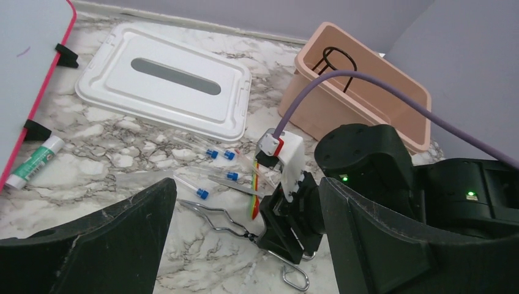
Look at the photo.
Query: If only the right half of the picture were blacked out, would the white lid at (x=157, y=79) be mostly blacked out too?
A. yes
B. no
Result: B.
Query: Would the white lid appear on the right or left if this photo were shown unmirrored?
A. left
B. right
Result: A.
